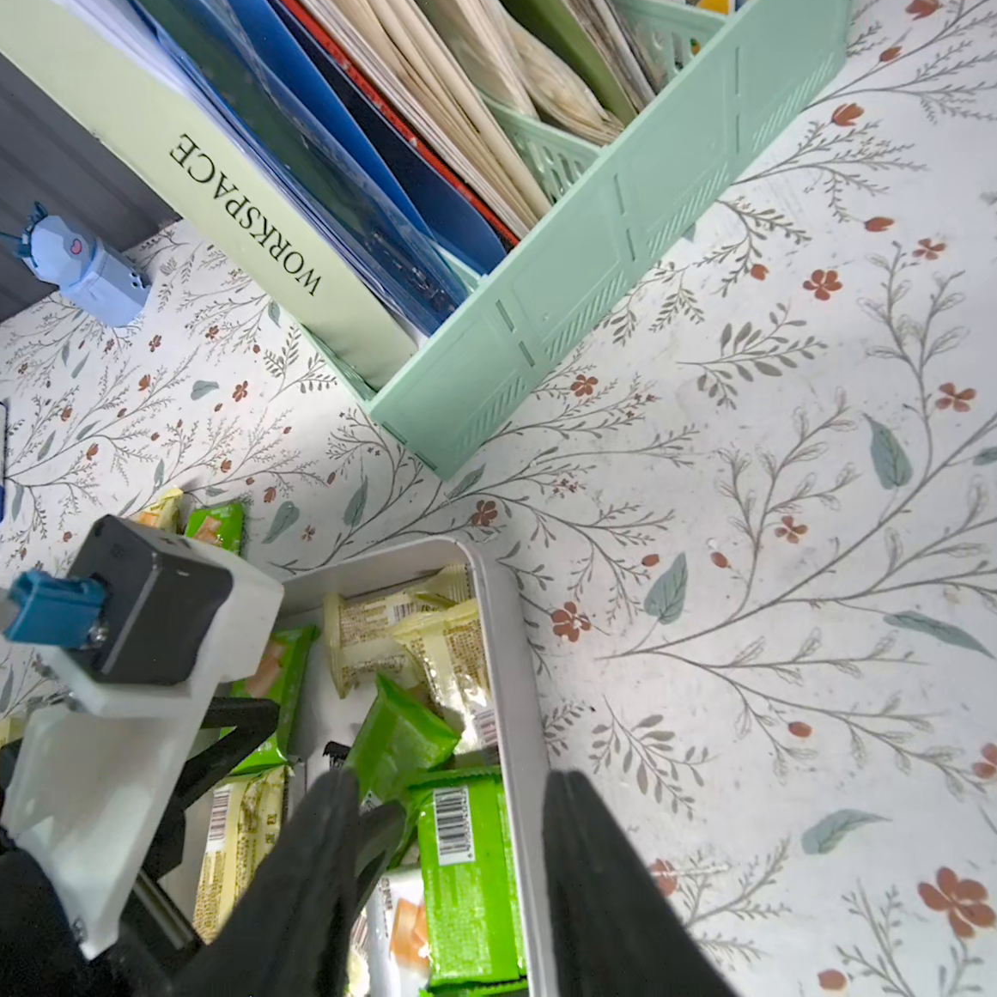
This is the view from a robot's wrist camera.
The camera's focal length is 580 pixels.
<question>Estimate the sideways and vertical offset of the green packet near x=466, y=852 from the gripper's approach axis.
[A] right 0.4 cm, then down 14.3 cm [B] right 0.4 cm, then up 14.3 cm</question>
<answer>[A] right 0.4 cm, then down 14.3 cm</answer>
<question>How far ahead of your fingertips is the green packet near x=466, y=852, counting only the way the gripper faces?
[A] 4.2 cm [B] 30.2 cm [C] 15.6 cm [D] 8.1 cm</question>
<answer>[D] 8.1 cm</answer>
